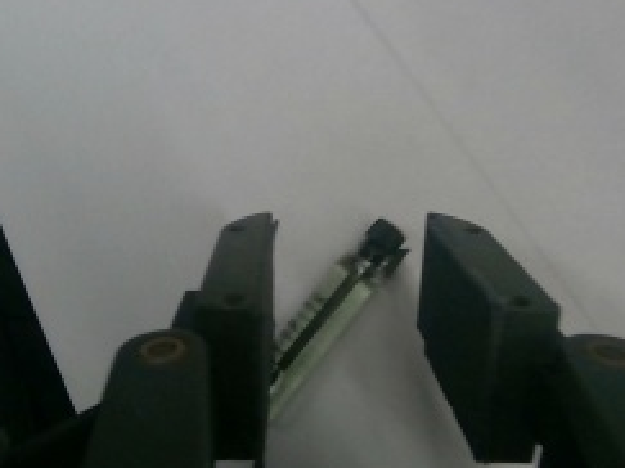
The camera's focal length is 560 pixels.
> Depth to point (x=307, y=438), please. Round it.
roughly 12 centimetres
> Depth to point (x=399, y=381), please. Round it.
roughly 12 centimetres
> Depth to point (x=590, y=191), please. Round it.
roughly 13 centimetres
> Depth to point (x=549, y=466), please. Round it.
roughly 7 centimetres
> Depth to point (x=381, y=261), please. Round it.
roughly 12 centimetres
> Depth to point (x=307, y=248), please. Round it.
roughly 13 centimetres
